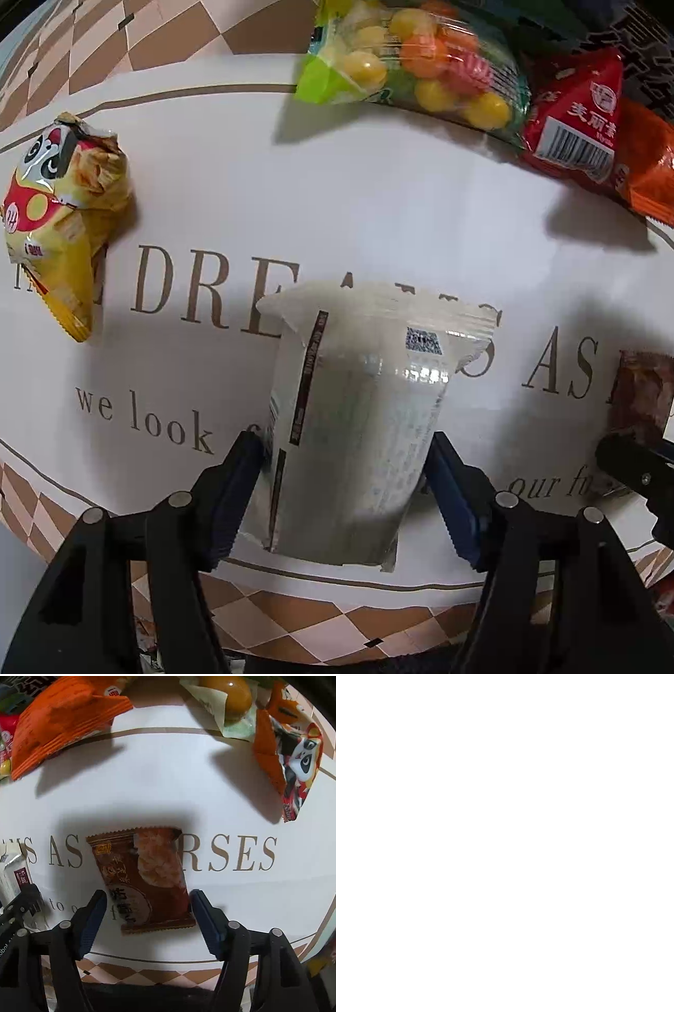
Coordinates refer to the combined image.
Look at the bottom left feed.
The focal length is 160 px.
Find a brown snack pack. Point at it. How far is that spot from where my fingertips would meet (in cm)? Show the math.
Where the fingertips would meet: pixel (150, 895), depth: about 12.9 cm
Brown snack pack: pixel (147, 878), depth: about 11.2 cm
Ahead = object depth - fingertip depth = 11.2 - 12.9 = -1.7 cm
Right of the fingertips: about -0.3 cm
Down from the fingertips: about -1.8 cm
Straight-line distance = sqrt(ahead^2 + right^2 + down^2) = sqrt((-1.7)^2 + (-0.3)^2 + (-1.8)^2) = 2.5 cm
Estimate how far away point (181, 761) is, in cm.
9.5
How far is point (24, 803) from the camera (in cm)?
11.7
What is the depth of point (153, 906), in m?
0.116
